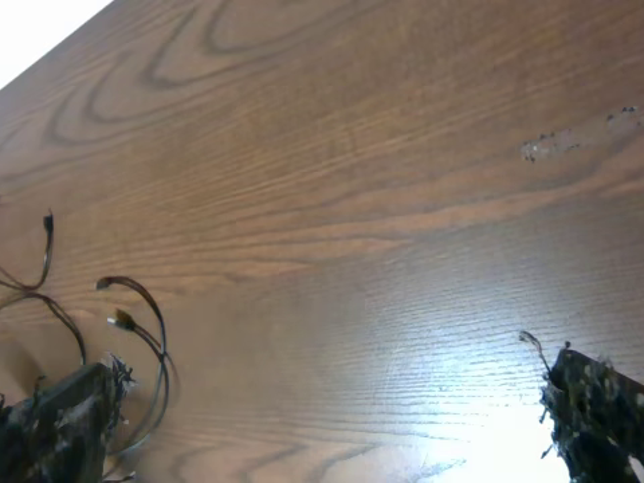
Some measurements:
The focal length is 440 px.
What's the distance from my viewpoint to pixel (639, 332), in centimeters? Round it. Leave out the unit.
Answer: 30
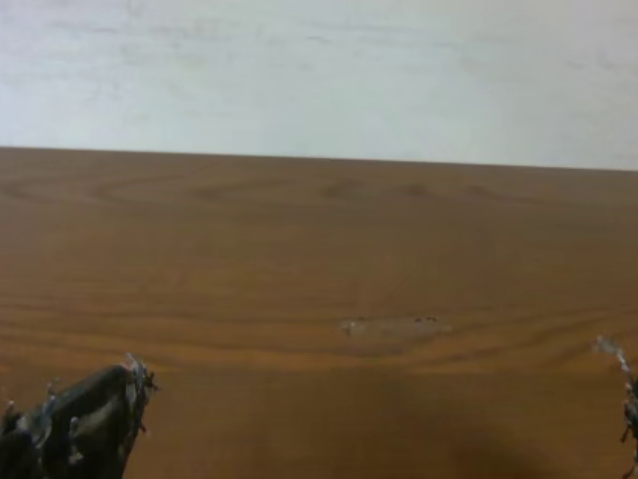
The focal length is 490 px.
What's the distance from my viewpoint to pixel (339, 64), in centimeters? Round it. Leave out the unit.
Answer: 56
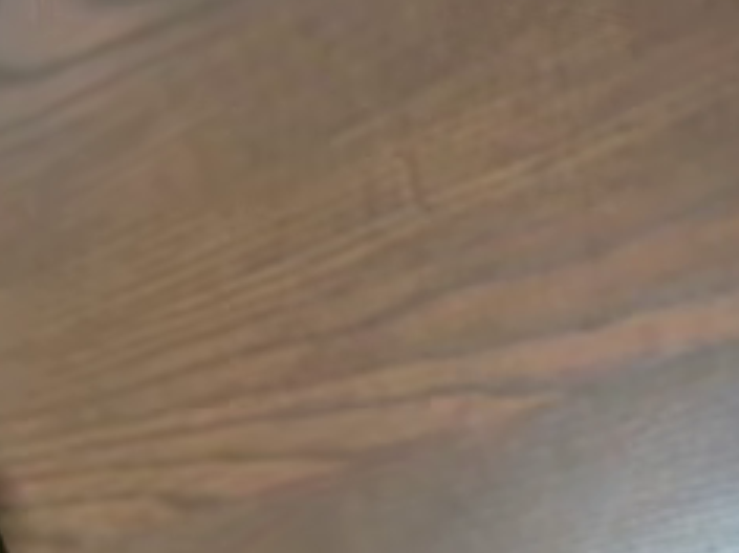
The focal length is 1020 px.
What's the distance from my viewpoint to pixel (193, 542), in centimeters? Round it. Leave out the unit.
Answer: 47
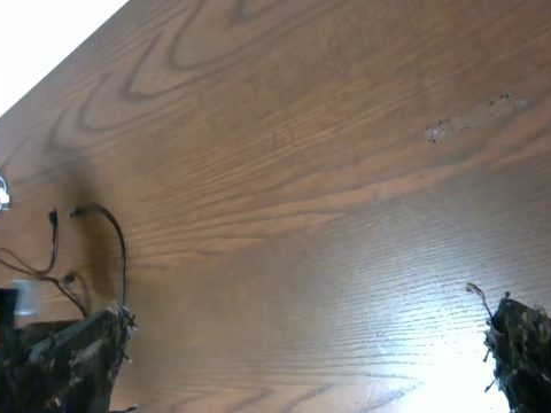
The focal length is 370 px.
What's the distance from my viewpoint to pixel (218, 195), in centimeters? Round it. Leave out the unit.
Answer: 46
